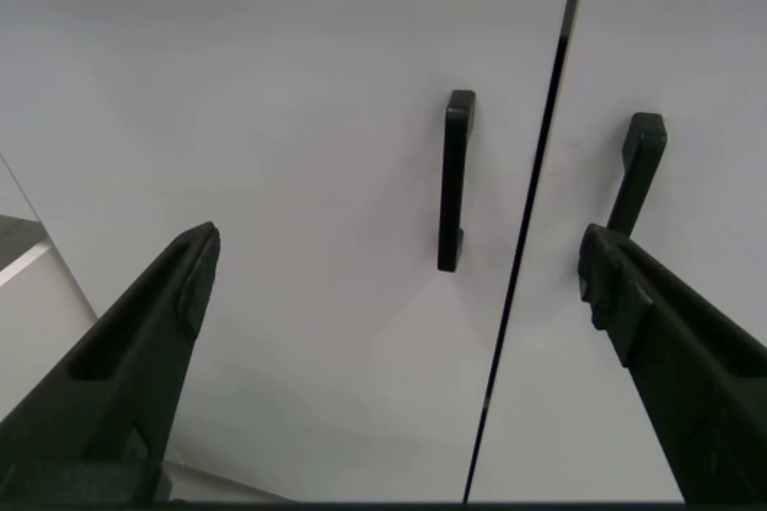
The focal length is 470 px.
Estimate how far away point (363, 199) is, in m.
0.286
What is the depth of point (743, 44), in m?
0.188
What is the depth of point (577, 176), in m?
0.243
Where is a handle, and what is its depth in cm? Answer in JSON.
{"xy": [461, 113], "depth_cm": 21.0}
